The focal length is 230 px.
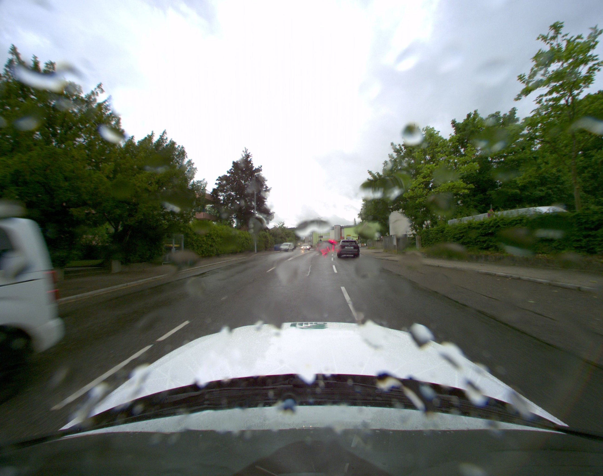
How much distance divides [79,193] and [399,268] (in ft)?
43.4

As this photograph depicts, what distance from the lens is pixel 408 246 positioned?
58.8 feet

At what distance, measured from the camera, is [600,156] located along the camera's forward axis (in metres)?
19.0

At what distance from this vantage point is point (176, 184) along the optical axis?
34.5ft

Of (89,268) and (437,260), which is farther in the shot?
(437,260)

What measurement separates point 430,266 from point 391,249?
1145 centimetres

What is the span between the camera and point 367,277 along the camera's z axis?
8749 mm

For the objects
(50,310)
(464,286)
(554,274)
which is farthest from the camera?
(554,274)

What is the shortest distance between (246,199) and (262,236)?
6.76 meters

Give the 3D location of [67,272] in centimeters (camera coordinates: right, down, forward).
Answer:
(-304, 45, 288)

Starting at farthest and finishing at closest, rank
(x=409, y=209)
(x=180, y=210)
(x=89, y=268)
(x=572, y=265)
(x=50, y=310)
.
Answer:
1. (x=409, y=209)
2. (x=180, y=210)
3. (x=572, y=265)
4. (x=89, y=268)
5. (x=50, y=310)

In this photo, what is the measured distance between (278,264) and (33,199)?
10026 millimetres

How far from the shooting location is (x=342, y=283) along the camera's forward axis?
7.58 m

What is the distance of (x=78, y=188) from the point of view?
757cm

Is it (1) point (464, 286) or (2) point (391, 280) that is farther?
(2) point (391, 280)

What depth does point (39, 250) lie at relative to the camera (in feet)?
8.18

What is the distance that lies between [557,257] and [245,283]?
454 inches

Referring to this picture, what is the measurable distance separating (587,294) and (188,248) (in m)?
20.1

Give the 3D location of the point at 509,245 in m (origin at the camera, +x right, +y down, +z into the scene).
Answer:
(9.32, 0.38, 10.32)

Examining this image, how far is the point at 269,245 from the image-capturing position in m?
41.6

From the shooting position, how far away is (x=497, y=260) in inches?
418

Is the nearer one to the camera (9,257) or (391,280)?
(9,257)

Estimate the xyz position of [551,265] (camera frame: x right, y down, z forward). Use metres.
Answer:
(9.29, 1.08, 8.54)
